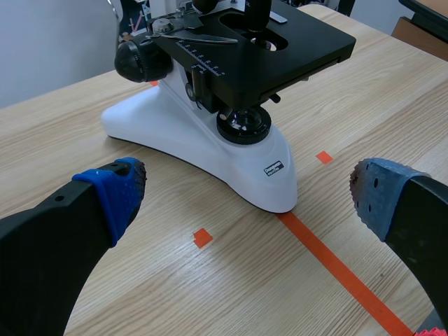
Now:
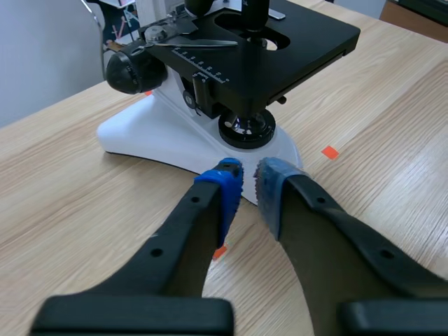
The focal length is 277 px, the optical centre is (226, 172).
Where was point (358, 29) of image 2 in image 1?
[354, 39]
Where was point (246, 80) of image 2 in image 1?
[241, 74]
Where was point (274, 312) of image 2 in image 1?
[251, 302]
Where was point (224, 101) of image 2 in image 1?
[219, 92]
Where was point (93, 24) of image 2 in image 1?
[111, 16]
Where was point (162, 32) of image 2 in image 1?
[169, 25]
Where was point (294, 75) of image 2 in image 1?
[286, 74]
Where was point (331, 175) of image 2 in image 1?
[322, 179]
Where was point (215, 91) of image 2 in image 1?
[212, 83]
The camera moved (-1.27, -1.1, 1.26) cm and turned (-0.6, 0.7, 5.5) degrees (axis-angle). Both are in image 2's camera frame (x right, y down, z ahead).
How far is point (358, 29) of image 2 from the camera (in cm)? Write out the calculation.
Same point in image 1: (354, 39)
Lens distortion: small
Corrected for the turn = (354, 39) rotated by (0.6, -0.7, -5.5) degrees = (337, 25)
Shift in x = 337 - 358 = -21 px
Pixels from centre = 337 - 226 = 111 px
Depth = (focal length · move right - pixels from centre · move ahead) / shift = (277 · (-1.27) - 111 · 1.26) / (-21) = (-351.79 - 139.86) / (-21) = -491.65 / (-21) = 23.4 cm
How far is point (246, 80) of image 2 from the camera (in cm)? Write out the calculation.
Same point in image 1: (241, 74)
Lens distortion: small
Corrected for the turn = (241, 74) rotated by (0.6, -0.7, -5.5) degrees = (228, 70)
Shift in x = 228 - 246 = -18 px
Pixels from centre = 228 - 226 = 2 px
Depth = (focal length · move right - pixels from centre · move ahead) / shift = (277 · (-1.27) - 2 · 1.26) / (-18) = (-351.79 - 2.52) / (-18) = -354.31 / (-18) = 19.7 cm
